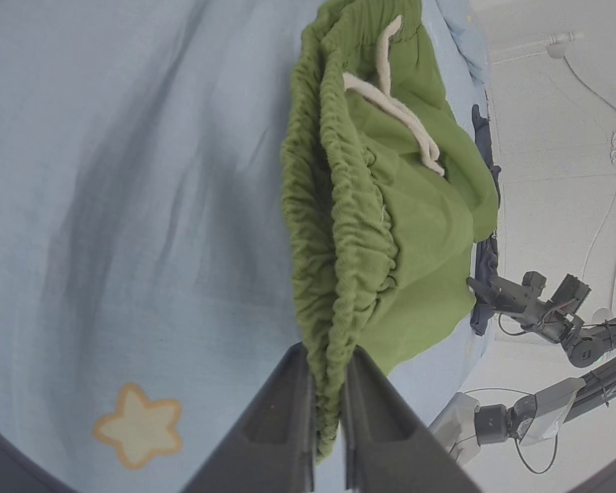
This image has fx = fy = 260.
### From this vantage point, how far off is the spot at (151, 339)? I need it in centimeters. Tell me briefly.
The spot at (151, 339) sits 8.4 centimeters from the camera.

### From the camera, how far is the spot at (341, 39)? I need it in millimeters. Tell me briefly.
In camera coordinates, the spot at (341, 39) has a depth of 98 millimeters.

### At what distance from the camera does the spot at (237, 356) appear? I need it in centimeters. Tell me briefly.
The distance between the lens and the spot at (237, 356) is 11.0 centimeters.

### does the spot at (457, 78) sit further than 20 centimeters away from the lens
Yes.

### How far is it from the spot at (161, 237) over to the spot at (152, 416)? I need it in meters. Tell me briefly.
The straight-line distance between the spot at (161, 237) and the spot at (152, 416) is 0.069 meters.

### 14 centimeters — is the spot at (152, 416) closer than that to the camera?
Yes.

